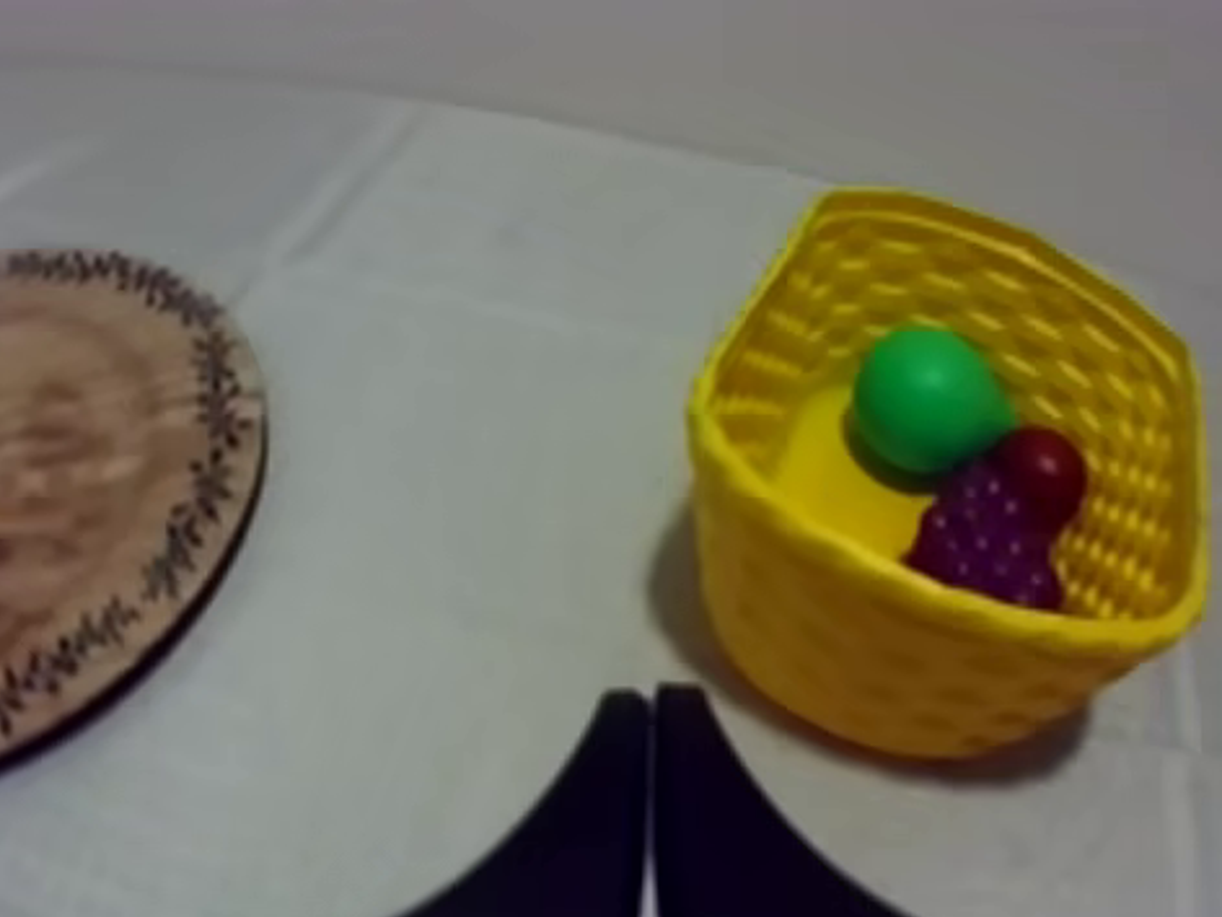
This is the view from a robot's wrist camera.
**I need the width of the small red fruit at [1044, 472].
[a] 2cm [b] 4cm**
[b] 4cm

**I'd like to know the distance between the green fruit at [925, 397] and the small red fruit at [1044, 472].
[a] 4cm [b] 6cm [c] 9cm**
[b] 6cm

**how far away is the basket at [881, 635] from the camera in this shot
[a] 29cm [b] 14cm**
[a] 29cm

**I'd like the distance from the camera to the green fruit at [925, 397].
[a] 20cm [b] 42cm [c] 9cm [d] 88cm**
[b] 42cm

